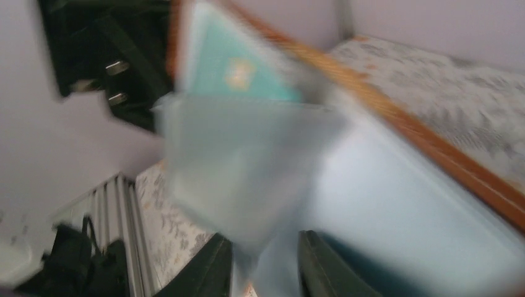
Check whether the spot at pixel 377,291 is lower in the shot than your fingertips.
Yes.

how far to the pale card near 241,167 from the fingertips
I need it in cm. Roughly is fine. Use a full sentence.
The Euclidean distance from the gripper fingertips to the pale card near 241,167 is 3 centimeters.

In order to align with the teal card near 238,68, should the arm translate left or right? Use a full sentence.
Compared with the jaws, the teal card near 238,68 is off to the left.

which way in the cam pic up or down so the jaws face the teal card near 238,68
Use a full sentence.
For pointing at the teal card near 238,68, the required shift in the wrist image is up.

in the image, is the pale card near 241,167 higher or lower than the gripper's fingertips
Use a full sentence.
The pale card near 241,167 is higher in the image.

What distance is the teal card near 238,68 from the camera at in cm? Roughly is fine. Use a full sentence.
The depth of the teal card near 238,68 is 10 centimeters.

